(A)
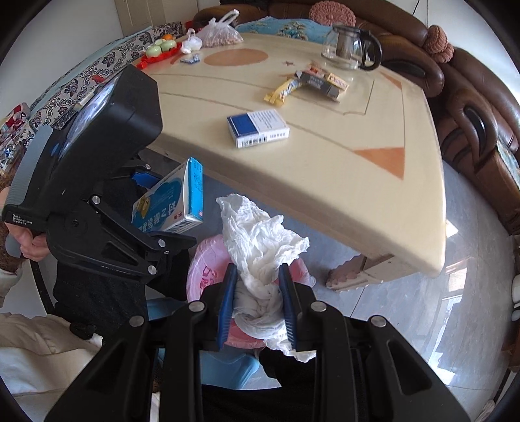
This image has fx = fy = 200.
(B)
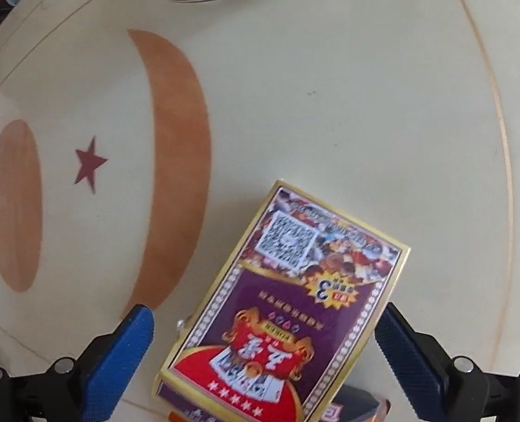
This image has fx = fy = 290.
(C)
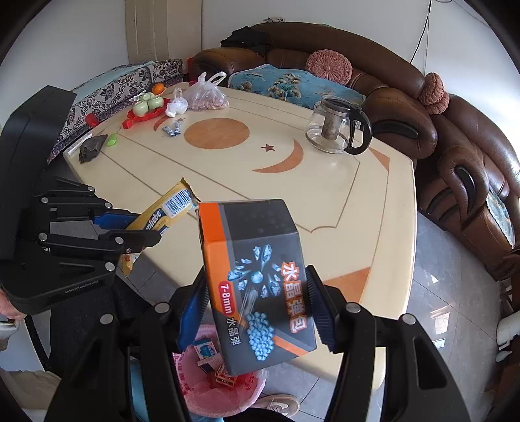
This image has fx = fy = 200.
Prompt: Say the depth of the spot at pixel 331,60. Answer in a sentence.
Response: Measured from the camera, the spot at pixel 331,60 is 1070 mm away.

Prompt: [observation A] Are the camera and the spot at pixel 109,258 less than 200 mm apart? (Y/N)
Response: Y

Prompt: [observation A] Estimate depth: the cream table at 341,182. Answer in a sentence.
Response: From where the picture was taken, the cream table at 341,182 is about 263 mm away.

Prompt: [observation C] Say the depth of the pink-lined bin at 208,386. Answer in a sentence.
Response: Along the camera's viewing axis, the pink-lined bin at 208,386 is 459 mm out.

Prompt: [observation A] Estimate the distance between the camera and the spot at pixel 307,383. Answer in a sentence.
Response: The camera is separated from the spot at pixel 307,383 by 236 mm.

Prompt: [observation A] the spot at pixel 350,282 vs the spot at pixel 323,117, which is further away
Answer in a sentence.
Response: Comparing the spot at pixel 350,282 with the spot at pixel 323,117, the object at greater depth is the spot at pixel 350,282.

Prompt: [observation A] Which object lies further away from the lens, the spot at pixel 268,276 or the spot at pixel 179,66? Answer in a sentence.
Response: Measured from the camera, the farther of the spot at pixel 268,276 and the spot at pixel 179,66 is the spot at pixel 179,66.

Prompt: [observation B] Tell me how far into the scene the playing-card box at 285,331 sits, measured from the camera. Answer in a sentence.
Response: The playing-card box at 285,331 is at a depth of 89 mm.

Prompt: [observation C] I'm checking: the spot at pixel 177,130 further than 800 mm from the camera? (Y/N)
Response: N

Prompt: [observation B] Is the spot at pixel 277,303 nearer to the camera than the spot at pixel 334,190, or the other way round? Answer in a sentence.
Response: Comparing how far the spot at pixel 334,190 and the spot at pixel 277,303 are from the camera, the nearer is the spot at pixel 277,303.

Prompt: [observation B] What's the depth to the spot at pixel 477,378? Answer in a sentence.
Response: The spot at pixel 477,378 lies at roughly 52 mm from the camera.

